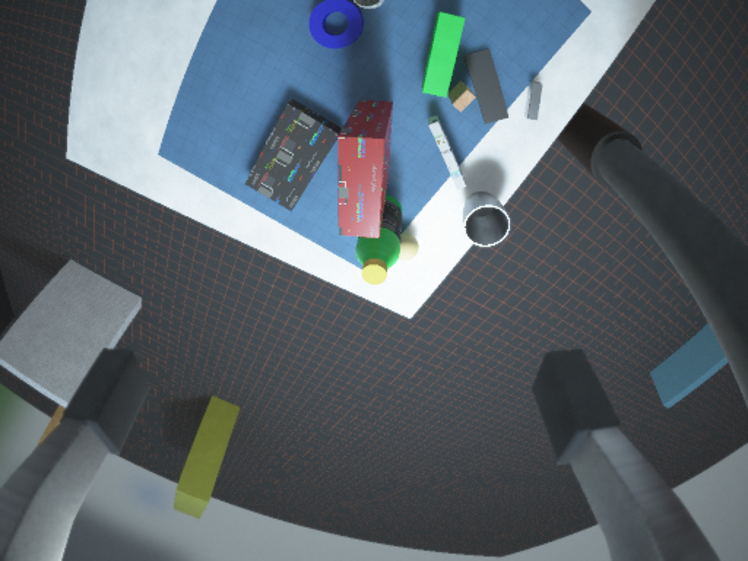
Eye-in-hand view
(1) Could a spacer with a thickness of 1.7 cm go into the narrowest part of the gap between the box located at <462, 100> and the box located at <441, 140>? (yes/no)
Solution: yes
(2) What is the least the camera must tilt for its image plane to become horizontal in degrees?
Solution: 39°
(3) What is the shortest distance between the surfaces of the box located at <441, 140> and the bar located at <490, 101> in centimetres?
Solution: 5.5 cm
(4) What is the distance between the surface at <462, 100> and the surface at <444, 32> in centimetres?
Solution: 8.3 cm
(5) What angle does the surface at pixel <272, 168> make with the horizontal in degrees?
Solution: 0°
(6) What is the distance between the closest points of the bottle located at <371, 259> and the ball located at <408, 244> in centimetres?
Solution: 1.0 cm
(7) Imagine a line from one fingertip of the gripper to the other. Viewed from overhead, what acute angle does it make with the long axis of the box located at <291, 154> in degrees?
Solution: 56°
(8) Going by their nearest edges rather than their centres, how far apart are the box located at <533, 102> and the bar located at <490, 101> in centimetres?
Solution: 2.3 cm
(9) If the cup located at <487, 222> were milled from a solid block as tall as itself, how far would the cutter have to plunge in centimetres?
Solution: 6.3 cm
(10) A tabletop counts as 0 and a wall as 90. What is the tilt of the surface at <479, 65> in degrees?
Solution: 0°
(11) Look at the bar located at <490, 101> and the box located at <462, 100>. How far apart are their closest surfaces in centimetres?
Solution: 0.6 cm
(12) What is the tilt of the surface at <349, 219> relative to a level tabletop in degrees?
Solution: 0°
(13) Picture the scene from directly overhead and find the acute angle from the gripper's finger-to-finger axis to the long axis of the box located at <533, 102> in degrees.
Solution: 90°
